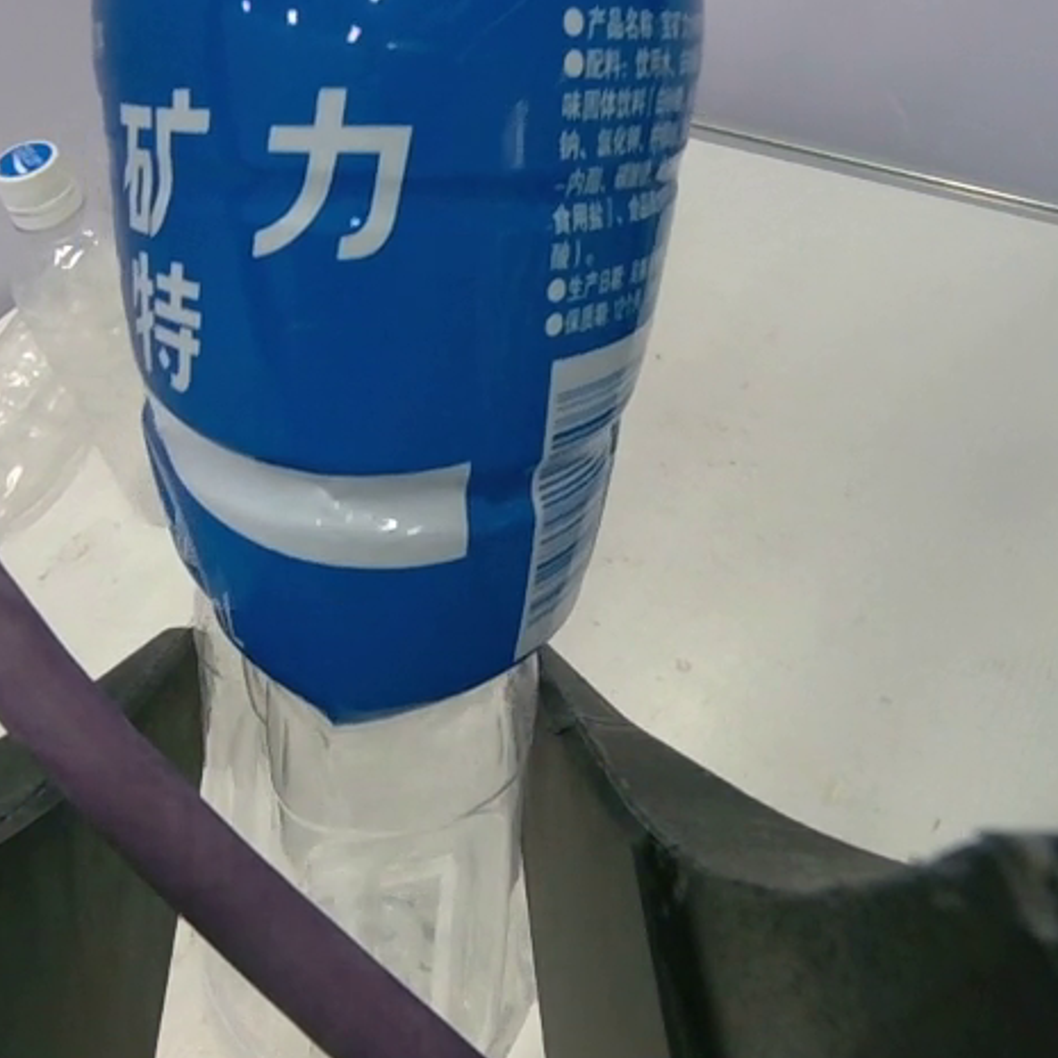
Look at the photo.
- Which side, right or left, should the arm veer to deliberately nudge the white cap at (32, 174)?
- left
- If this photo were flipped top to bottom, which half would the white cap at (32, 174) appear in, left or right?
- left
